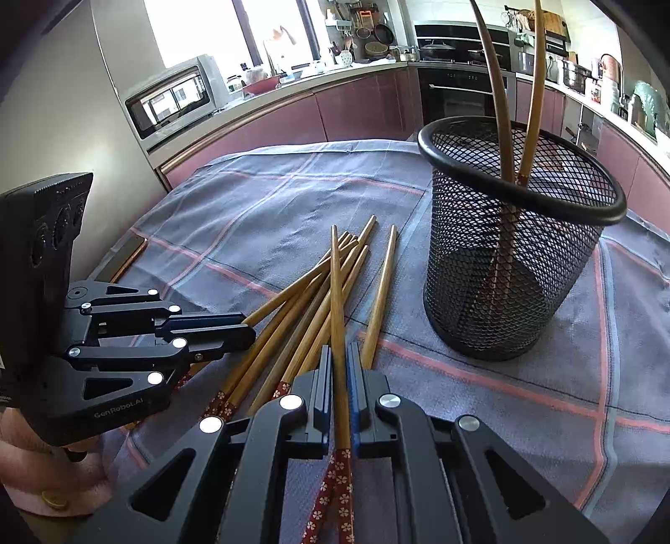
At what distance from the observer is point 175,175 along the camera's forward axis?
0.539 m

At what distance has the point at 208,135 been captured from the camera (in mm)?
583

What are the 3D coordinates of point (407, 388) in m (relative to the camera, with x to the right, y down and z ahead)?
(0.036, 0.050, 0.119)

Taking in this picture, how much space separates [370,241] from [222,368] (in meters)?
0.139

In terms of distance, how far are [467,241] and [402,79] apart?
2.309 metres

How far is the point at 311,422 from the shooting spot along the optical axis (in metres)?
0.075

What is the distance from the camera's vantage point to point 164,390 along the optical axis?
0.089m

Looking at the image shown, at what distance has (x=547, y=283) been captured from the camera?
7.1 cm

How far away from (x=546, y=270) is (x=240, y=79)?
1.651m

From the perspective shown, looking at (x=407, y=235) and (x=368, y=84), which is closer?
(x=407, y=235)

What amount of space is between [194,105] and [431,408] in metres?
1.016

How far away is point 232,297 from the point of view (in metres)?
0.185

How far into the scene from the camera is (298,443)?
0.067 m

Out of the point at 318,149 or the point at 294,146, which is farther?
the point at 294,146

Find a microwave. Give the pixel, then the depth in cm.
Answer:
[171,100], 54.6 cm

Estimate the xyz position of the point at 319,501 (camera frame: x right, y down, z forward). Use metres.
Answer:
(-0.008, 0.097, 0.088)

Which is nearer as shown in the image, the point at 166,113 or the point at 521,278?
the point at 521,278

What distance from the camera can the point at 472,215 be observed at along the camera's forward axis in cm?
7.3
